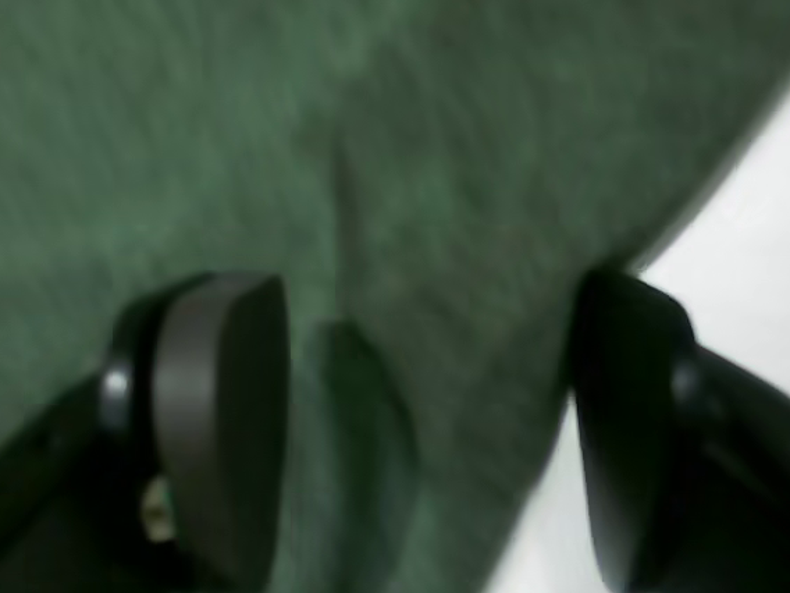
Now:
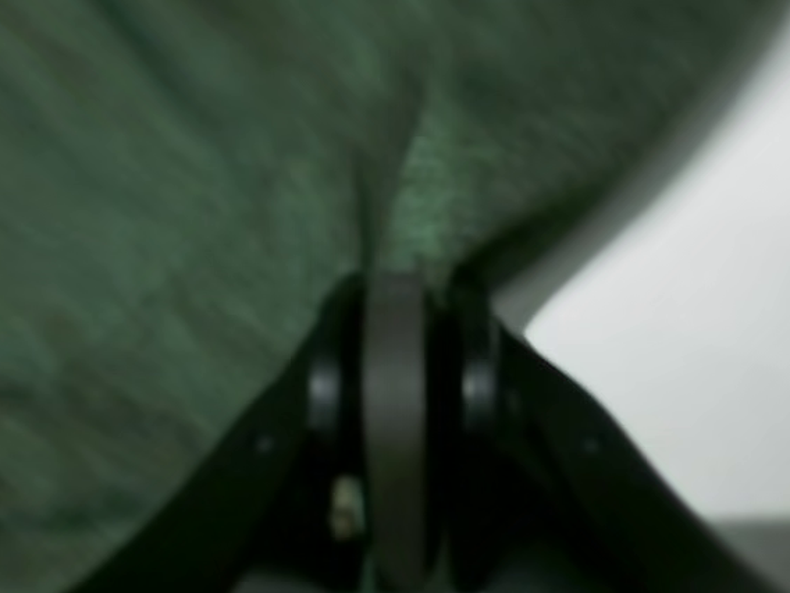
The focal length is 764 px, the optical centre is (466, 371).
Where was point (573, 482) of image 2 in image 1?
on the gripper
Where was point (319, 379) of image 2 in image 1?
on the gripper
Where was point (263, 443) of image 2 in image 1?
on the gripper
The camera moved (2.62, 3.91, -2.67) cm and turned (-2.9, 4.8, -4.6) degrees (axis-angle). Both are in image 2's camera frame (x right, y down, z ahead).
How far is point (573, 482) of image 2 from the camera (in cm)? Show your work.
In image 1: it moves with the camera, so can't triangulate
Depth: about 7.5 cm
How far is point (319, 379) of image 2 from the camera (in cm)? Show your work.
In image 1: it moves with the camera, so can't triangulate
Depth: about 9.1 cm
